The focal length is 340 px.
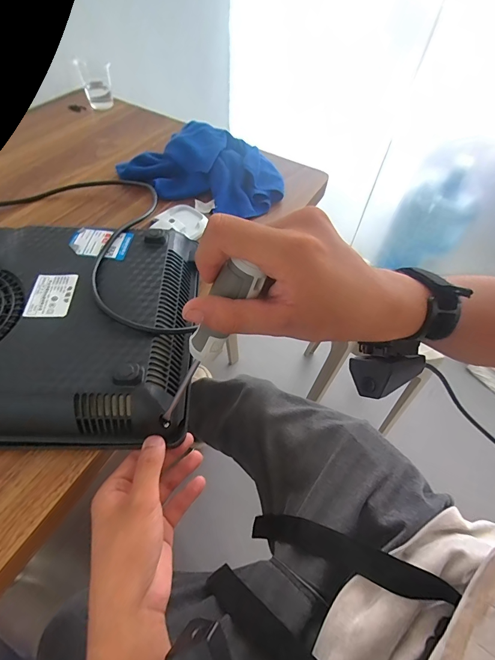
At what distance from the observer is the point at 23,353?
30.5 centimetres

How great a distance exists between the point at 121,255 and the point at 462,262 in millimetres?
1251

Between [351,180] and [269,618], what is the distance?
1665 mm

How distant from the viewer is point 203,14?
1.211 metres

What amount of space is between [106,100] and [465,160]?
3.522 ft

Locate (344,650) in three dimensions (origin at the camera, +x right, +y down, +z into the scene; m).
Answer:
(0.091, 0.301, 0.320)

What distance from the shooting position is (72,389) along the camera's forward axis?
28.8cm

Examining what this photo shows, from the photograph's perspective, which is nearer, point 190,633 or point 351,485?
point 190,633

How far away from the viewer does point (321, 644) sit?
13.19 inches

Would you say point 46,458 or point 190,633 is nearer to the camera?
point 190,633

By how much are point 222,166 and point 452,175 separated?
1.026 m

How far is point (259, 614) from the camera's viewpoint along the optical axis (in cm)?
37.9

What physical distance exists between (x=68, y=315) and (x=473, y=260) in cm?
131.0

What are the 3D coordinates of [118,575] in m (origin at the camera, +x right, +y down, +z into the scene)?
(-0.086, 0.163, 0.226)

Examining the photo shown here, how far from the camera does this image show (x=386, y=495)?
42.9 centimetres

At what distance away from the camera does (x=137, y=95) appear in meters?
1.416

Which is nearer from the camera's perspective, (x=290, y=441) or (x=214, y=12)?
(x=290, y=441)

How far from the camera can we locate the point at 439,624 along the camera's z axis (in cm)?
33.2

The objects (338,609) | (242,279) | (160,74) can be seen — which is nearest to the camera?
(242,279)

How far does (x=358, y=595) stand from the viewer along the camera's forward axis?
352mm

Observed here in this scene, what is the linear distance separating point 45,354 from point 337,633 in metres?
0.386

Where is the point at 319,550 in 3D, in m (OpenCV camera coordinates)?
(0.086, 0.261, 0.402)

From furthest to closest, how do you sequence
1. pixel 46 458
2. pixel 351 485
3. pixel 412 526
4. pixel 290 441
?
pixel 290 441, pixel 351 485, pixel 412 526, pixel 46 458
